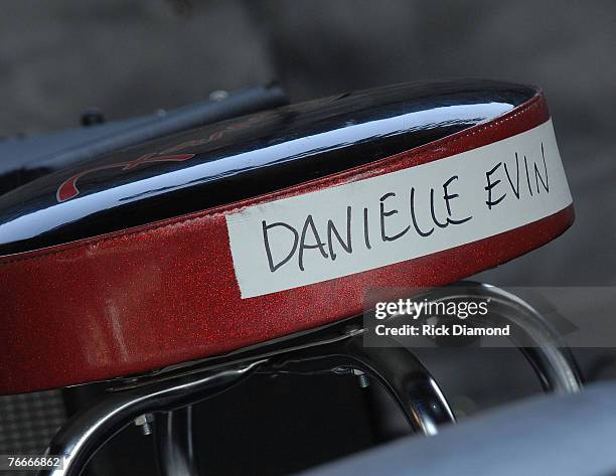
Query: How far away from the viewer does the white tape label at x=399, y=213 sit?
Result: 94.3 centimetres
